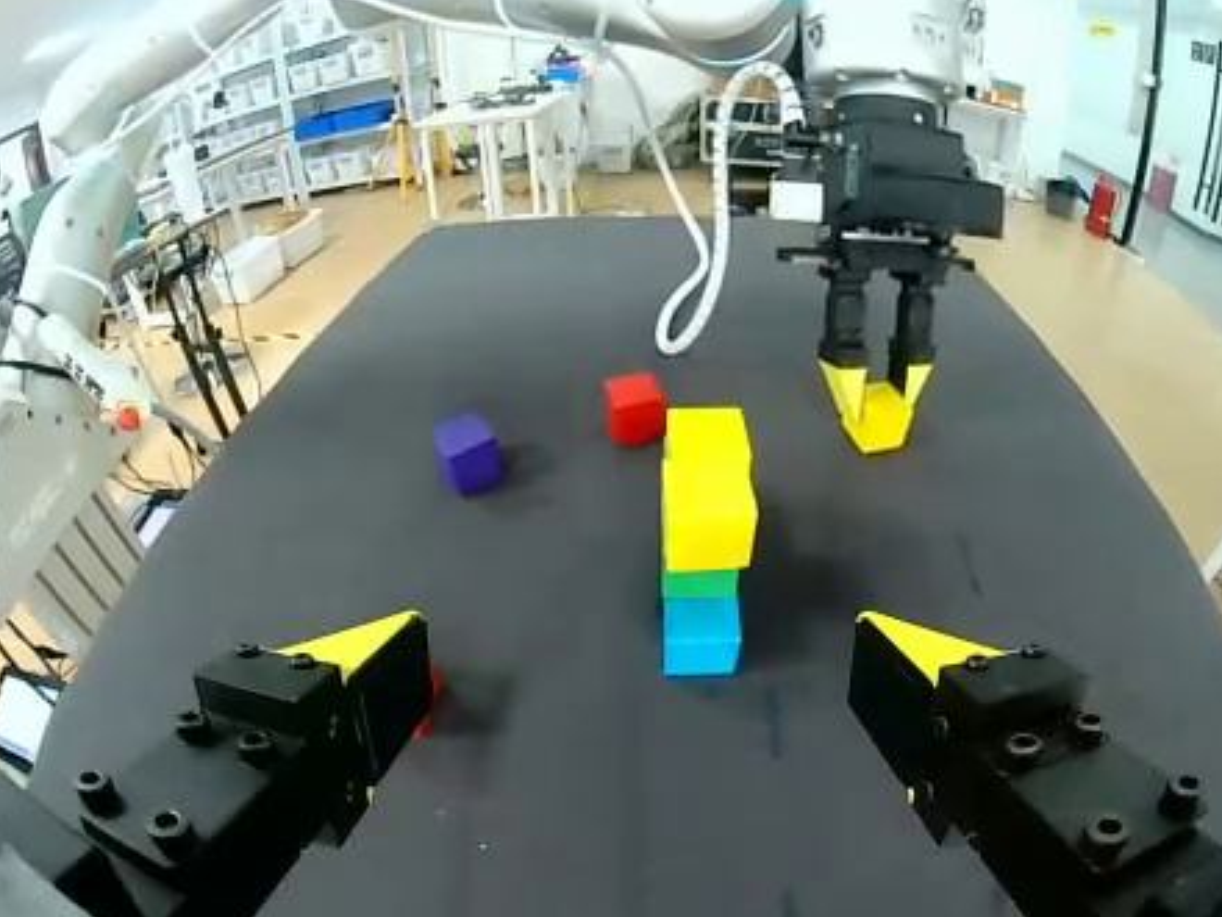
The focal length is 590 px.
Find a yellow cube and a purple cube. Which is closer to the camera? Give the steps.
Yellow cube: pixel (709, 498), depth: about 19.6 cm
Purple cube: pixel (467, 448), depth: about 31.0 cm
Comparison: 19.6 < 31.0
Closer: yellow cube
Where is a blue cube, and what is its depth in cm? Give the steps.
Position in the image: (704, 629)
Opposite edges: (665, 637), (740, 637)
Apparent size = 740 - 665 = 75 px
Real size: about 3.0 cm
Depth = focal length * real size / apparent size = 590 * 3.0 / 75 = 23.6 cm
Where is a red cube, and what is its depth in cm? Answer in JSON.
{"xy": [634, 395], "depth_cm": 35.1}
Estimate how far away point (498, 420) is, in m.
0.379
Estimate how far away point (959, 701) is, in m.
0.066
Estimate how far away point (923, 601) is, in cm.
26.0
